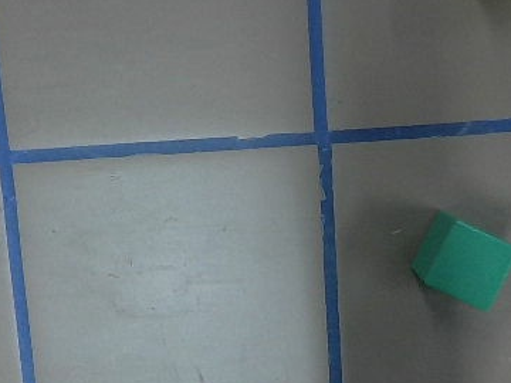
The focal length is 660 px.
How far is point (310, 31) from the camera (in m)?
0.478
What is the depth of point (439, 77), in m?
0.480
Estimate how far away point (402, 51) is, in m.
0.478
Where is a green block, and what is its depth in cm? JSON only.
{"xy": [462, 261], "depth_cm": 44.6}
